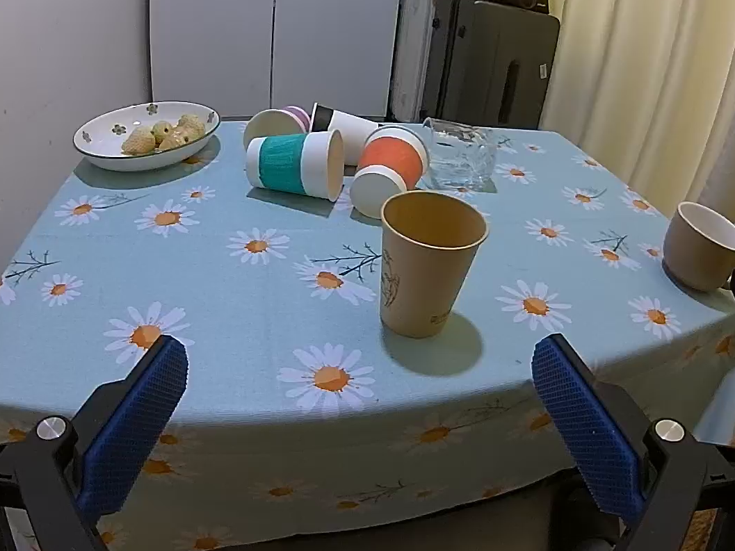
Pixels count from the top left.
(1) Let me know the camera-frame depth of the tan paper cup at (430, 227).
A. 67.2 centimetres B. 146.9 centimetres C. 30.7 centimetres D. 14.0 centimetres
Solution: C.
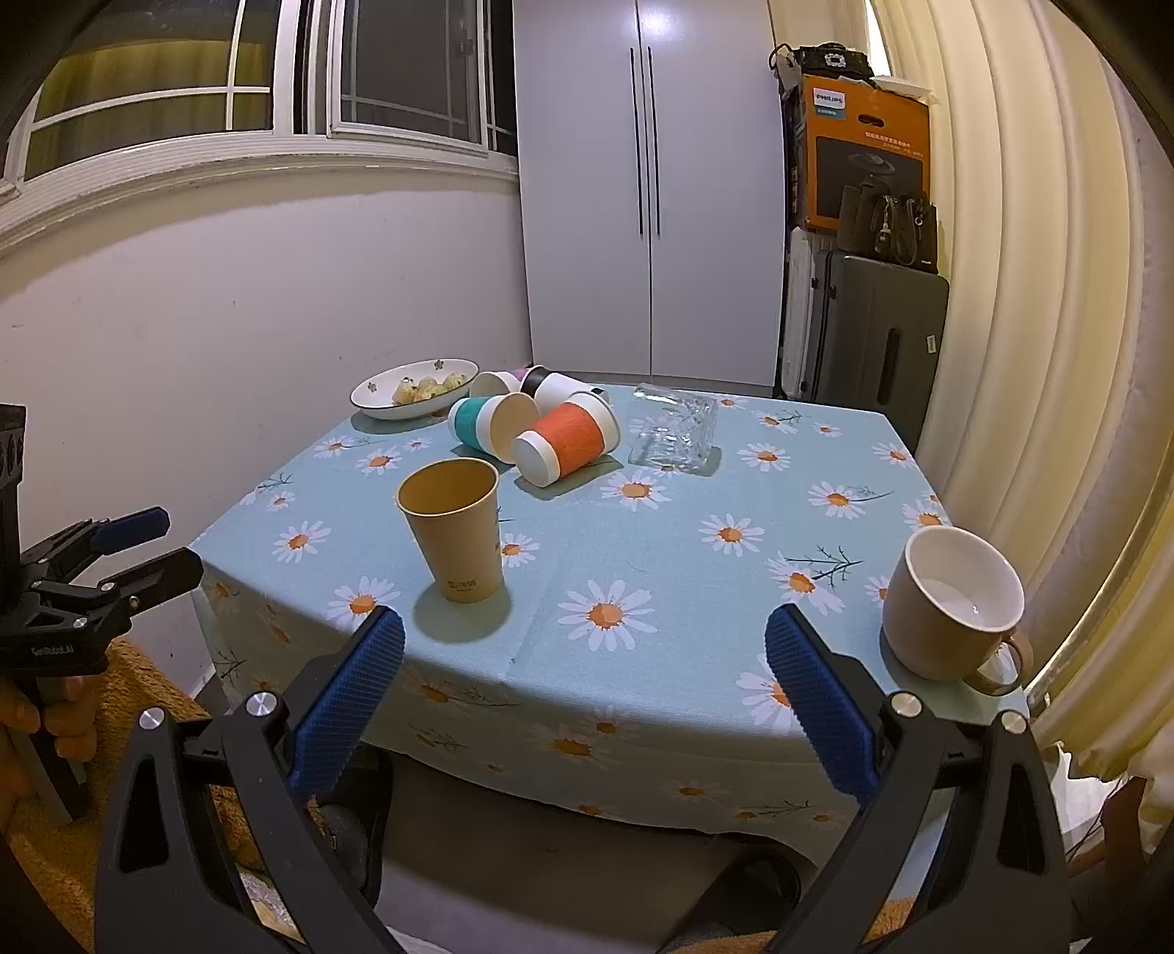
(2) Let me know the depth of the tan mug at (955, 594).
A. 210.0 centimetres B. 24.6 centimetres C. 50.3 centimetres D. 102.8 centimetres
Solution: B.
